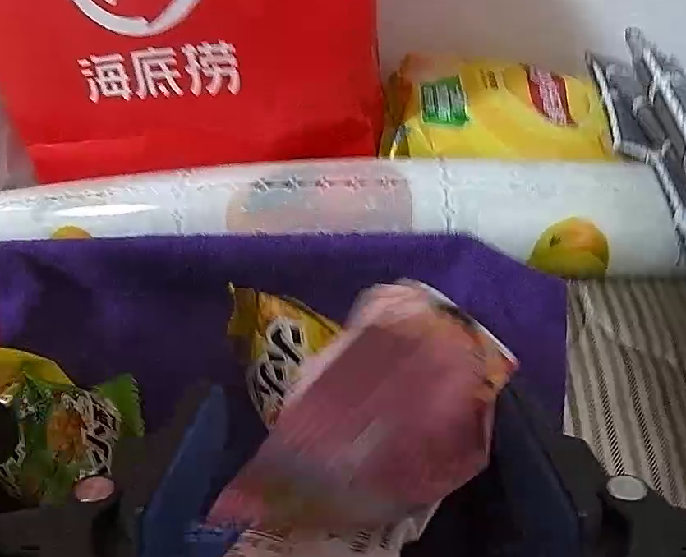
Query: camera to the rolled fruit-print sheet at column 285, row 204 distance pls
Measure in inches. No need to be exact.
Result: The depth is 9 inches.
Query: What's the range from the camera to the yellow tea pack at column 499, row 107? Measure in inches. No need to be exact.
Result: About 11 inches.
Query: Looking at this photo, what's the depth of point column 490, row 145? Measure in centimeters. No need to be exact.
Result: I'd estimate 26 centimeters.
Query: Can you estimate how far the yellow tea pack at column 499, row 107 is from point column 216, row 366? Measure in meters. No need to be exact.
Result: Approximately 0.21 meters.
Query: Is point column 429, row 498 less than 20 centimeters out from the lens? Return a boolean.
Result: True
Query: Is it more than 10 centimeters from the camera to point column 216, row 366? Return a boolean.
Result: True
